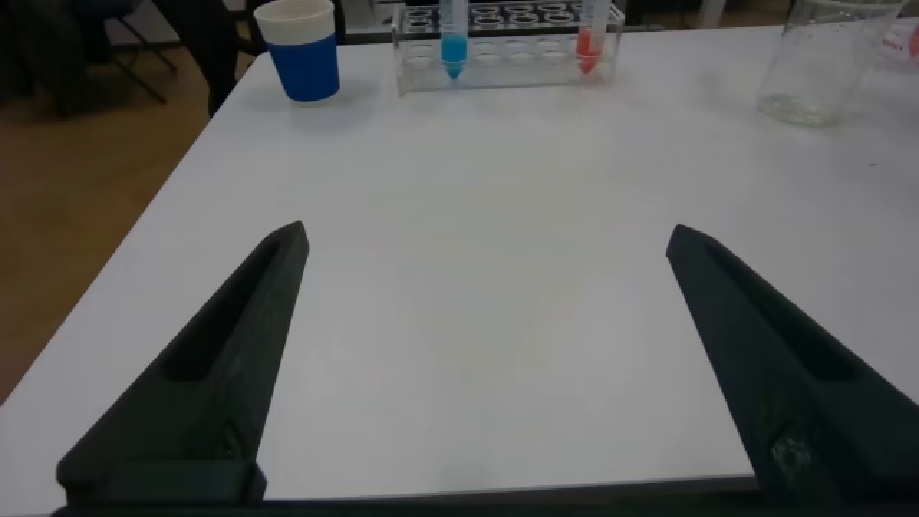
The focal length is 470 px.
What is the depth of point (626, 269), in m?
0.310
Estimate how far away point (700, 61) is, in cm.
55.3
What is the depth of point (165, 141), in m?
1.929
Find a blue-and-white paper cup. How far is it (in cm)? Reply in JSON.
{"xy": [305, 36], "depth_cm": 44.4}
